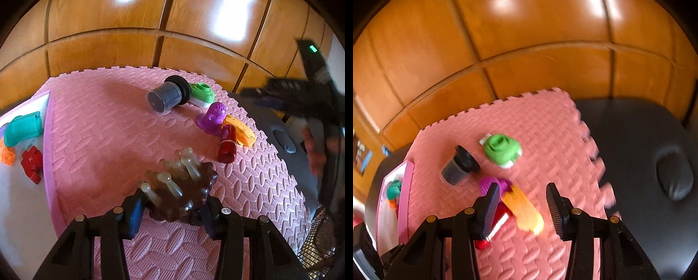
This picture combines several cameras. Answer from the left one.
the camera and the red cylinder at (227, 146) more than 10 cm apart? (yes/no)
yes
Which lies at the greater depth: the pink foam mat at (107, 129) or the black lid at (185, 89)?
the black lid
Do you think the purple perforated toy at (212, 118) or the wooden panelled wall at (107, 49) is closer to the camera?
the purple perforated toy
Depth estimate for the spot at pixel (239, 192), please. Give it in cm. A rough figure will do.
15 cm
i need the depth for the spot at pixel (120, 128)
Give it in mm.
171 mm
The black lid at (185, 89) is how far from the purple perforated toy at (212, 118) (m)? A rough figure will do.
0.07 m
